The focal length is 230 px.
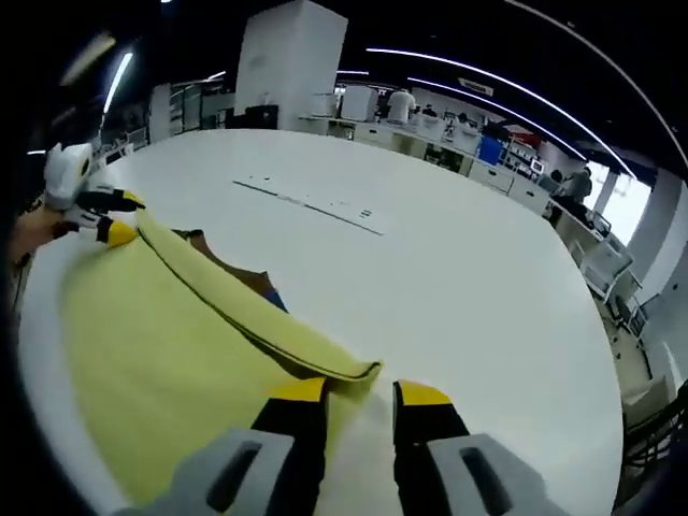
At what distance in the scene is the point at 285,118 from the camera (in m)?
2.054

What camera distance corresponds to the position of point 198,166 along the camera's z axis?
418 mm

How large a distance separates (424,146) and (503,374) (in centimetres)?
449.6

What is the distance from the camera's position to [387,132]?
1.802 meters

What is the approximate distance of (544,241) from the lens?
1.351 ft

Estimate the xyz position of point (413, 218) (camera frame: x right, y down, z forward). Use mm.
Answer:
(85, -86, 325)

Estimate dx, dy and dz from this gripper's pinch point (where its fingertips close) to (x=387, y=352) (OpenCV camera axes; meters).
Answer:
(0.011, -0.001, 0.026)

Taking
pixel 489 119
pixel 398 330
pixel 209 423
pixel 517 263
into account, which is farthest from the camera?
pixel 489 119

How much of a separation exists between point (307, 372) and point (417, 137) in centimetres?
217.0

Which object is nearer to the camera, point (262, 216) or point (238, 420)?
point (238, 420)

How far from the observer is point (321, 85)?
2.178 m

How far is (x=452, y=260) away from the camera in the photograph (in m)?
0.257

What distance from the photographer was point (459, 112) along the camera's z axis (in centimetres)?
423.0

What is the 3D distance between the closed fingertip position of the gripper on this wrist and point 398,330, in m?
0.049

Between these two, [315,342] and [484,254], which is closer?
[315,342]

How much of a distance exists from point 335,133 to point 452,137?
190.7 cm

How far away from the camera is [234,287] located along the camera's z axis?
15.7cm

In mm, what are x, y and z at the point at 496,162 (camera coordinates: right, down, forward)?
(1286, -1046, 1610)

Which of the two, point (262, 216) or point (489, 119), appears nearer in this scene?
point (262, 216)

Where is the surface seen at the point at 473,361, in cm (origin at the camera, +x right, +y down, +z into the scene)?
(9.4, 6.9, 15.6)

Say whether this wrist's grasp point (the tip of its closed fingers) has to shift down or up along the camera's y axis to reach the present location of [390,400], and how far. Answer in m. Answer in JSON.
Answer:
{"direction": "down", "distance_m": 0.024}

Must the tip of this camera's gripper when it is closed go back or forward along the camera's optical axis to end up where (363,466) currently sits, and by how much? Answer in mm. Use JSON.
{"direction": "back", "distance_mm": 35}

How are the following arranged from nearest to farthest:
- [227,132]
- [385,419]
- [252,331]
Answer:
[385,419]
[252,331]
[227,132]

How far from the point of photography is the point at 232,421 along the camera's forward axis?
90 millimetres

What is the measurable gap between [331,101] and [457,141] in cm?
137.9

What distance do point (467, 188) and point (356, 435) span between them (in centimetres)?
64.7

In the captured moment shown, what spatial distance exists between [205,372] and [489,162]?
2.307 meters
